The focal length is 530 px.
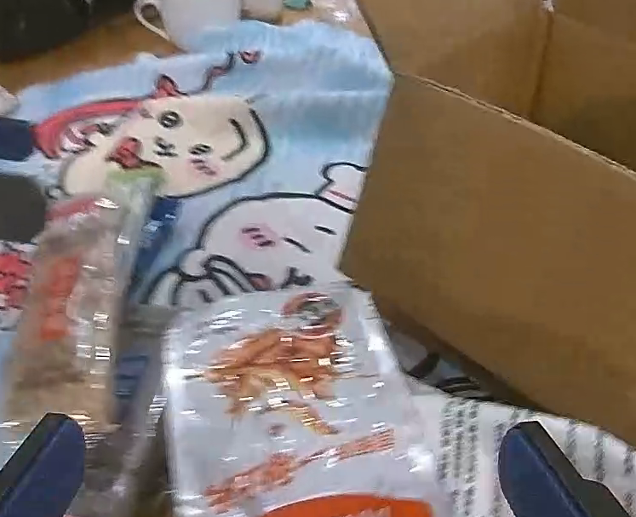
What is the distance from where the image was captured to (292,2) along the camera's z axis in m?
0.596

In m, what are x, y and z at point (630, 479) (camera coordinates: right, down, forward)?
(0.073, 0.050, 0.097)

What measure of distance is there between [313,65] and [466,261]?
0.991 feet

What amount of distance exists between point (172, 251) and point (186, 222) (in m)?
0.025

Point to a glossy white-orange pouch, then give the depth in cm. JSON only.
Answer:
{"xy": [306, 479], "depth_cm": 12.5}

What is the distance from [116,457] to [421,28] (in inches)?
7.10

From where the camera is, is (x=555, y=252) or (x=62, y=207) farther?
(x=62, y=207)

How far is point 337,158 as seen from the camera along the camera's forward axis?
333mm

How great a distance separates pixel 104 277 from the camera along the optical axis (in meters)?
0.198

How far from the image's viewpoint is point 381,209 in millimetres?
169

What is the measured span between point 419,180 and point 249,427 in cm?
8.8

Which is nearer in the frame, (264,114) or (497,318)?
(497,318)

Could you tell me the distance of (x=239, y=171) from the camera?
319mm

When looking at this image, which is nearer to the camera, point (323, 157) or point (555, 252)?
point (555, 252)

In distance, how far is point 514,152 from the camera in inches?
5.23

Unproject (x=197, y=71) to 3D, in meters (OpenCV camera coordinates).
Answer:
(-0.100, -0.158, 0.415)

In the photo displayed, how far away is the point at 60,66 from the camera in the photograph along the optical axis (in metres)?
0.473

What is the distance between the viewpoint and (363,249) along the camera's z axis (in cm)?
17.9
